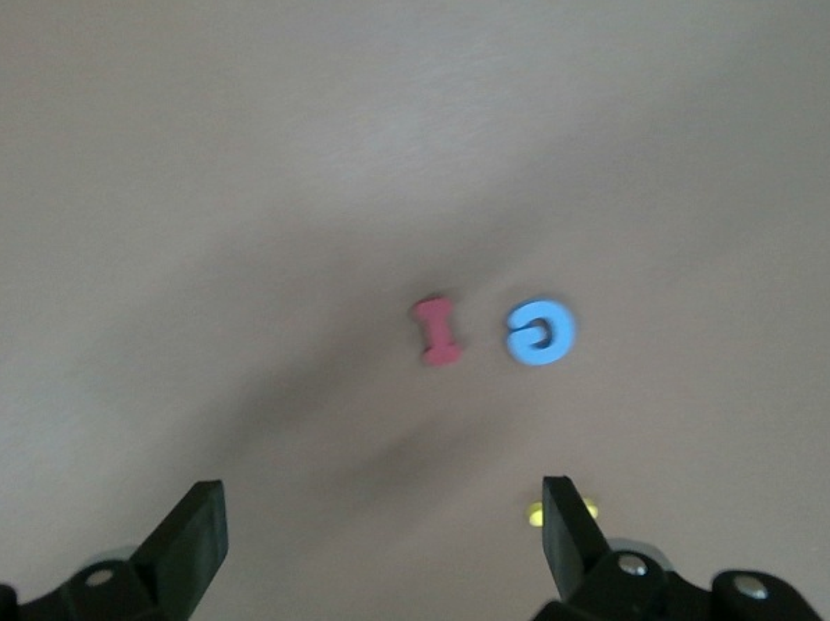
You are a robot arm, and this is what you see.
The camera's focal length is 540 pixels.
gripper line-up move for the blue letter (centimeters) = 6.8 to the right and 2.2 up
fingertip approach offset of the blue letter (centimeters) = 10.1
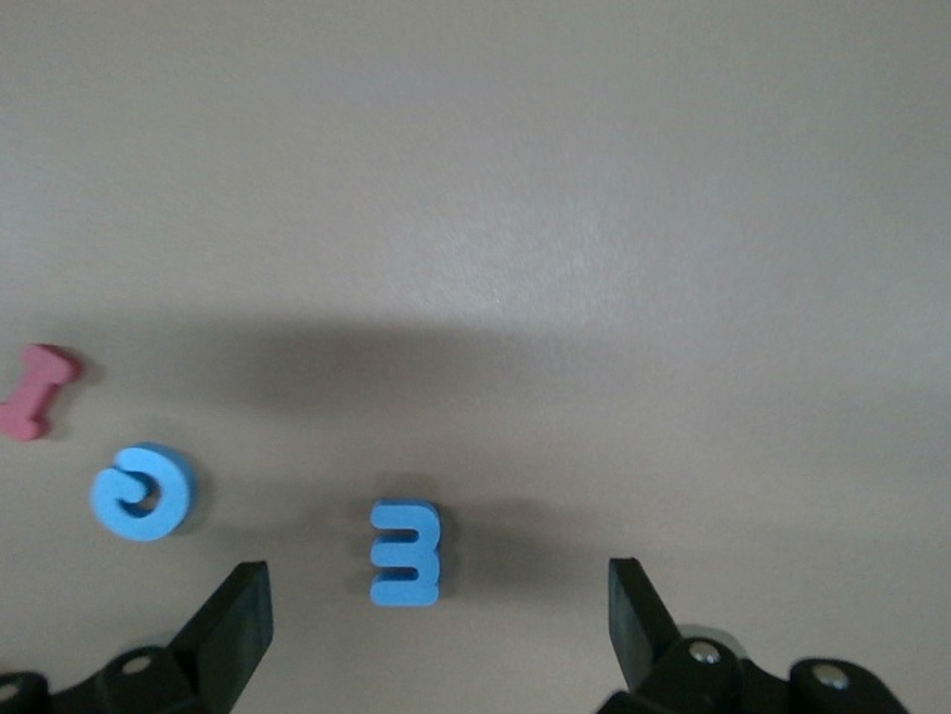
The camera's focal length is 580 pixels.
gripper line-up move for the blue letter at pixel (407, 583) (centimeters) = 1.3 to the left and 2.2 down
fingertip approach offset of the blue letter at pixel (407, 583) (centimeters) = 3.2
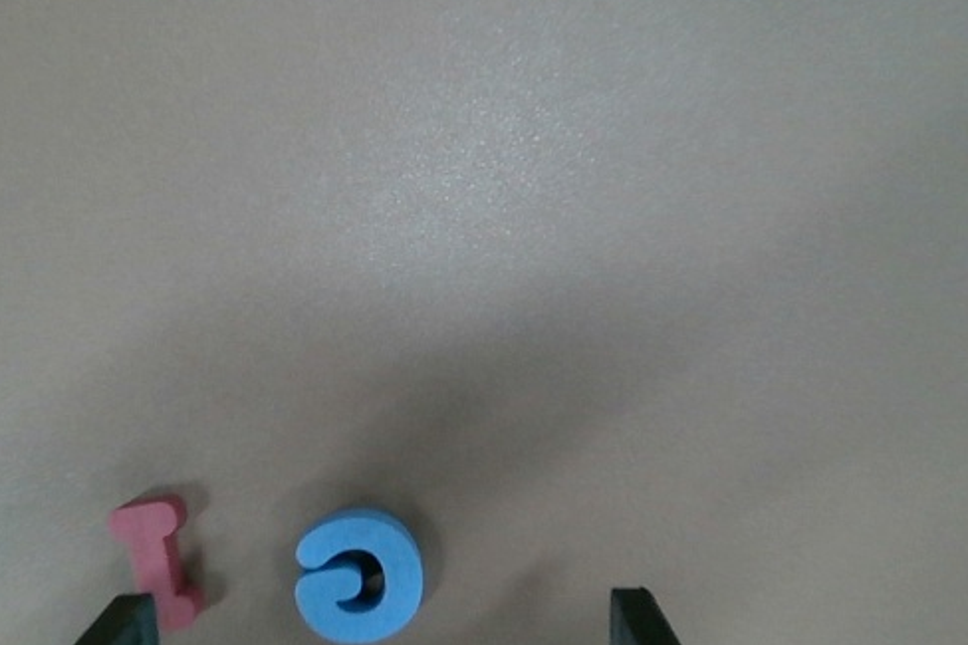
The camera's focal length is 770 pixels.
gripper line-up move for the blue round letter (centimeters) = 1.0 to the left and 0.5 up
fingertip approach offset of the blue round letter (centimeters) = 2.2
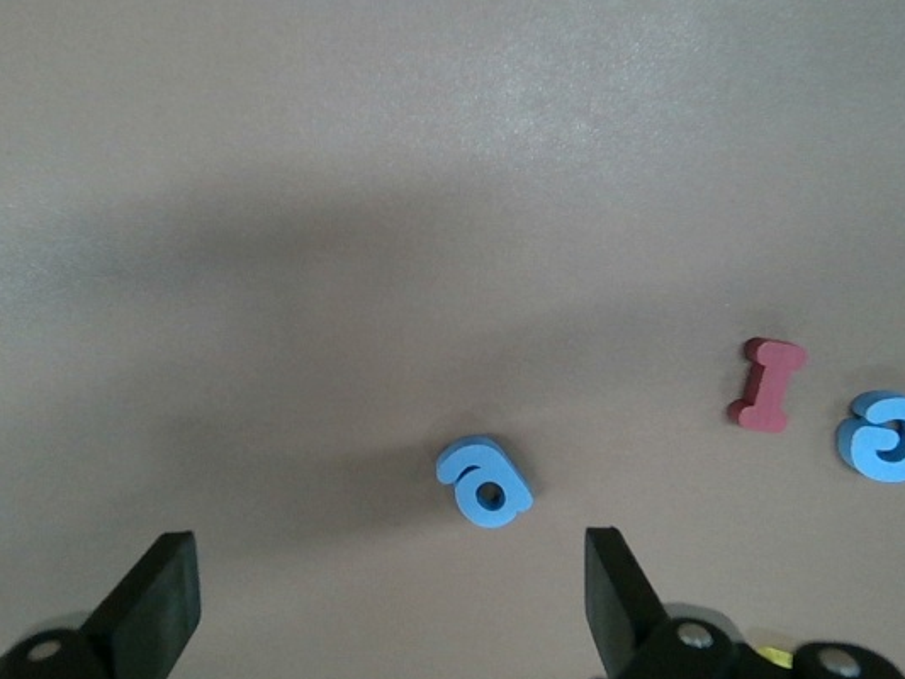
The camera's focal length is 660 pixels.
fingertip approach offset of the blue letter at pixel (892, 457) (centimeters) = 6.6
